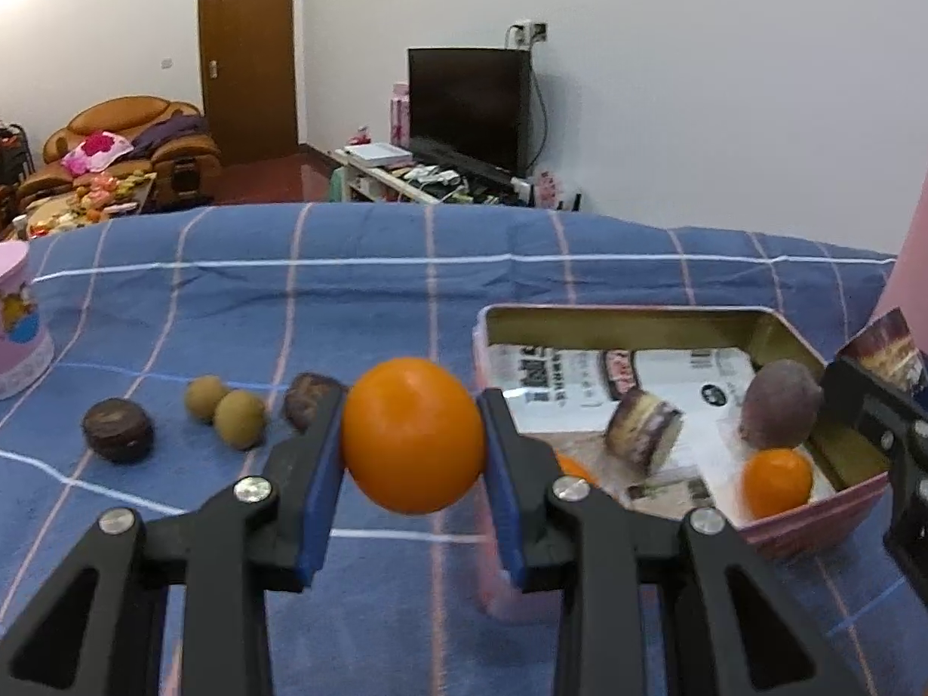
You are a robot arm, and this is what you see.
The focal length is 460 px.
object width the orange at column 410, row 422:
0.033 meters.
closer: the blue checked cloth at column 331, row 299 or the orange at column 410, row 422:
The orange.
